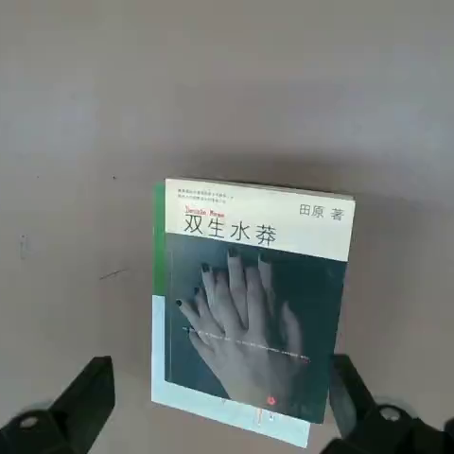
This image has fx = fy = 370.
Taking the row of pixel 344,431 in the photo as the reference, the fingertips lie above it.
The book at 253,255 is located 167 millimeters from the end effector's fingertips.
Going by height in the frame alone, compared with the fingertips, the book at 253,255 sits higher.
